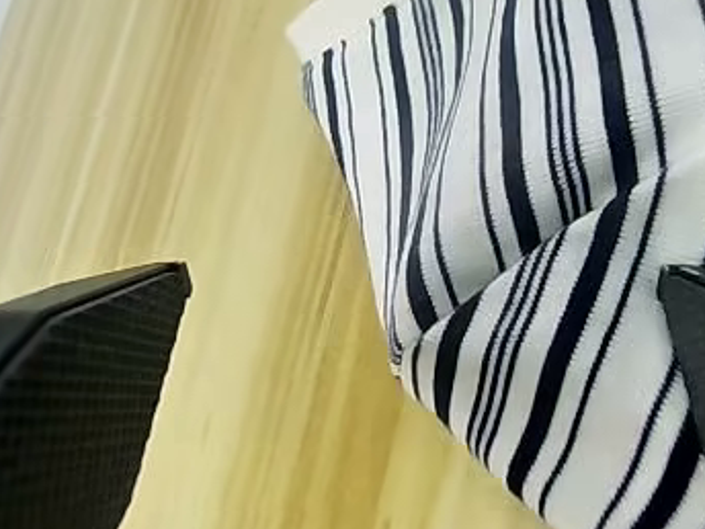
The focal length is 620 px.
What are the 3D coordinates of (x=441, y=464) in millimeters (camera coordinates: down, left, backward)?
(41, -19, -128)

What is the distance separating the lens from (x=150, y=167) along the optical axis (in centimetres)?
30.7

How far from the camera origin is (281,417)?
0.179m

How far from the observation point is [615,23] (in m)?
0.109

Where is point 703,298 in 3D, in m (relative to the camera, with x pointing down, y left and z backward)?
(0.005, -0.047, -0.077)

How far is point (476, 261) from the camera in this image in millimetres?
124

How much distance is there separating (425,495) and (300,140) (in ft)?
0.397

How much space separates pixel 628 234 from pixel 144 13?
13.17 inches

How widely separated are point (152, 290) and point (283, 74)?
0.494 ft

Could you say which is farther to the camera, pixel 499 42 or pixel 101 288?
pixel 499 42

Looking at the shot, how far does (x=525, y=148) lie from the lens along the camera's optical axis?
0.386ft

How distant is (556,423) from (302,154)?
0.415ft

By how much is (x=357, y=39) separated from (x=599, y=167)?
94 mm

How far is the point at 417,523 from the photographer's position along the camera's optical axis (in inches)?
5.12

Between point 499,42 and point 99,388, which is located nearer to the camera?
point 99,388

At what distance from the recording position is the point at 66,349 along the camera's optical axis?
7.2 cm

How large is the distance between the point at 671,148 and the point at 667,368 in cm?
3.7

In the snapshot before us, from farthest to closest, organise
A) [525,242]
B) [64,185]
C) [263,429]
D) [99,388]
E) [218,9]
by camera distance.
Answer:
1. [64,185]
2. [218,9]
3. [263,429]
4. [525,242]
5. [99,388]

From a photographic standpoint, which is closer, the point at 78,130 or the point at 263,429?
the point at 263,429

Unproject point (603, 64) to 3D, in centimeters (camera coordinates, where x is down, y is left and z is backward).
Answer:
(-3.7, -4.6, -10.9)

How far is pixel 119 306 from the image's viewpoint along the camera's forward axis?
8.3cm

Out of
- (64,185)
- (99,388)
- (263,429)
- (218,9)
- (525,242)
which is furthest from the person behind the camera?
(64,185)

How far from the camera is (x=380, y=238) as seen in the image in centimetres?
15.1
